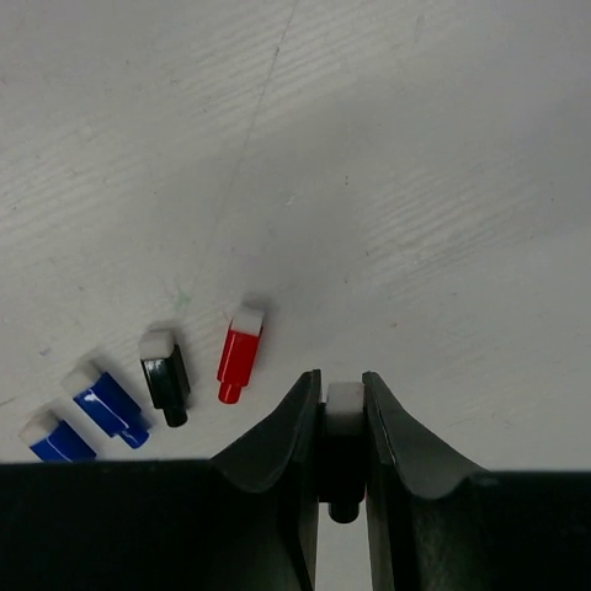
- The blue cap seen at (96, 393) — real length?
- 1.6 in
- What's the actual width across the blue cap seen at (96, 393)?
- 0.6 in
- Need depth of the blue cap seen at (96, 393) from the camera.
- 7.6 in
